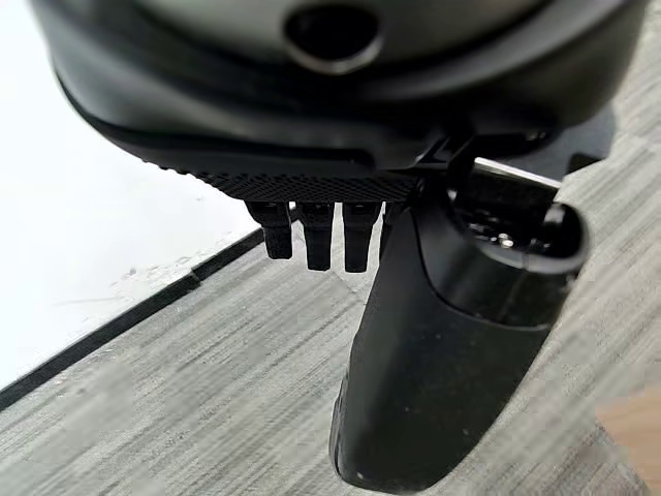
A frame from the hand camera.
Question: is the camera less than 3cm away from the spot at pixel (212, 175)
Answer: nope

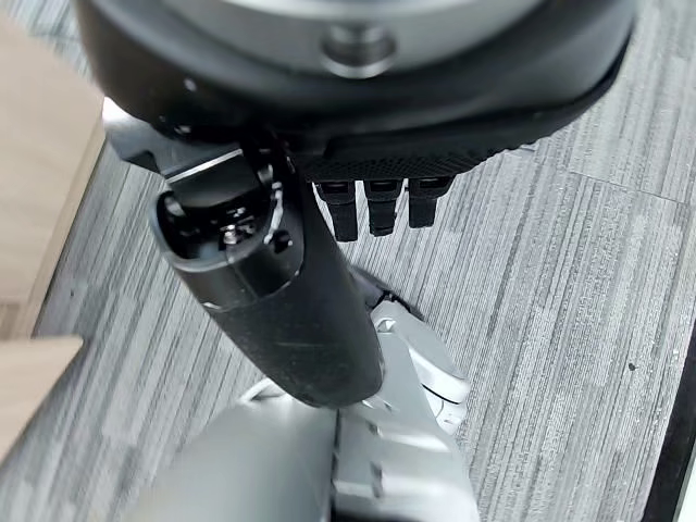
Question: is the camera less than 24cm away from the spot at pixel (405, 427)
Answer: yep

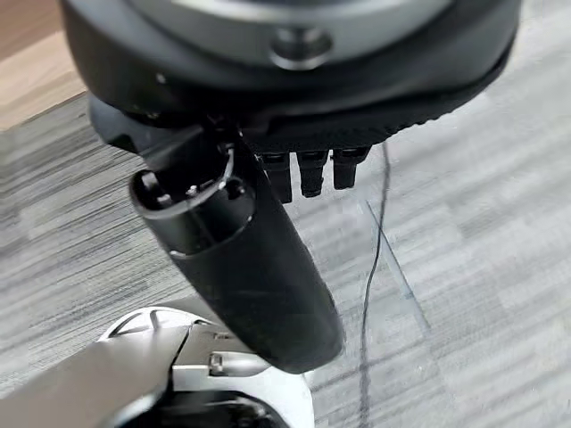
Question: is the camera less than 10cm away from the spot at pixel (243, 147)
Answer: yep

